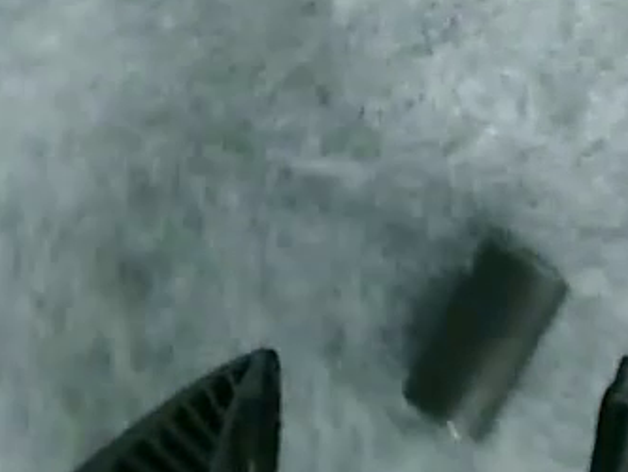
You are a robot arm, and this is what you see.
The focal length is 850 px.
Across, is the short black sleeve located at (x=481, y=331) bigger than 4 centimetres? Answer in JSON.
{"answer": false}
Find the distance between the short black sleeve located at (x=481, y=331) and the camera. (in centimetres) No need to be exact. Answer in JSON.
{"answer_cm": 15}
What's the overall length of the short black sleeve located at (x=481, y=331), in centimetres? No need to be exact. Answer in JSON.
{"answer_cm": 3}
